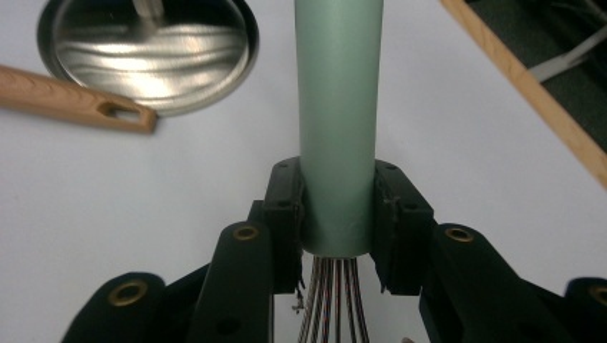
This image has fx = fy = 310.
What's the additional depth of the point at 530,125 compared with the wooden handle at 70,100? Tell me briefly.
Around 8.9 cm deeper.
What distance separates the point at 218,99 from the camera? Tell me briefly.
I'd estimate 21.4 cm.
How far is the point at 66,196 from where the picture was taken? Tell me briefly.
17.5 cm.
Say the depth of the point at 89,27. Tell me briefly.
Maybe 21.3 cm.
